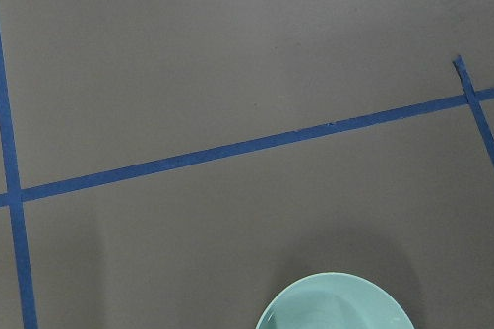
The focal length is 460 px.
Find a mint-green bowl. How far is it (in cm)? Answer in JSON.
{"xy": [328, 309], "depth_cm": 34.7}
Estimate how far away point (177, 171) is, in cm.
37.0
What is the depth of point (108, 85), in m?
0.385
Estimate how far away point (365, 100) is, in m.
0.399
